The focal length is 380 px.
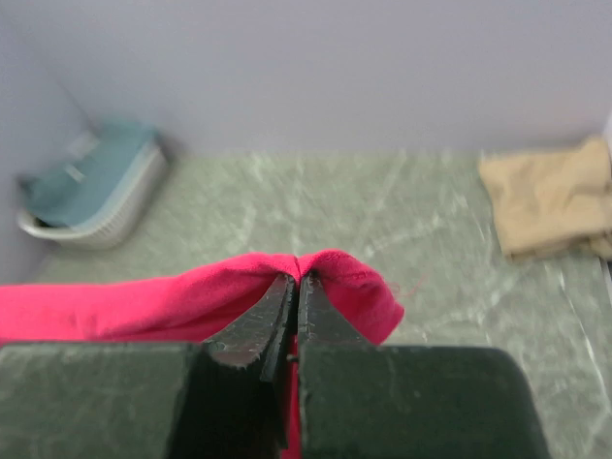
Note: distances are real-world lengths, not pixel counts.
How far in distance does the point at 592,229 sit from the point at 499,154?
267mm

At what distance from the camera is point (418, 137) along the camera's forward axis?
0.806 m

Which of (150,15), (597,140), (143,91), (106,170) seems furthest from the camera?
(106,170)

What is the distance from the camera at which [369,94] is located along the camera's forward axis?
75.7 cm

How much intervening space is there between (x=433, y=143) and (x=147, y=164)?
66.4 centimetres

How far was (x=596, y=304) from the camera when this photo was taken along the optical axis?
0.556 metres

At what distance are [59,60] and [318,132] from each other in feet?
2.063

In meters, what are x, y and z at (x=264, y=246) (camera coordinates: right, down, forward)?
(-0.084, 0.034, 0.777)

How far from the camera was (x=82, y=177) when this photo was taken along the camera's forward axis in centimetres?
95.8

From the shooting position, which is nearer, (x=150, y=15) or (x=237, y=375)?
(x=237, y=375)

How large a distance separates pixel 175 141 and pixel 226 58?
0.323 metres

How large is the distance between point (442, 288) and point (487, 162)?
0.285 metres

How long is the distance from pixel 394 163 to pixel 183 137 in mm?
539

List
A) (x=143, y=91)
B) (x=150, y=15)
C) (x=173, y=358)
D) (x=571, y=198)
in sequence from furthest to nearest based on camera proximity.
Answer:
1. (x=143, y=91)
2. (x=150, y=15)
3. (x=571, y=198)
4. (x=173, y=358)

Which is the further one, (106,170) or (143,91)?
(106,170)

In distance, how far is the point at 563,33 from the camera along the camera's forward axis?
58.5 centimetres

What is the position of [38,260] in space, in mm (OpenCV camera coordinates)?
(-639, 75, 914)

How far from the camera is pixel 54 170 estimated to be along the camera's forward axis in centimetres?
92.8

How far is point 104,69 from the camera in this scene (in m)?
0.877

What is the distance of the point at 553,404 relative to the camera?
19.39 inches

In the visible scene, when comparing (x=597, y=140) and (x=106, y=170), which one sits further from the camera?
(x=106, y=170)

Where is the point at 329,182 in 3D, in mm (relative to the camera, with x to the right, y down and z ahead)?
(52, -104, 847)

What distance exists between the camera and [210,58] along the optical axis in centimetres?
78.3
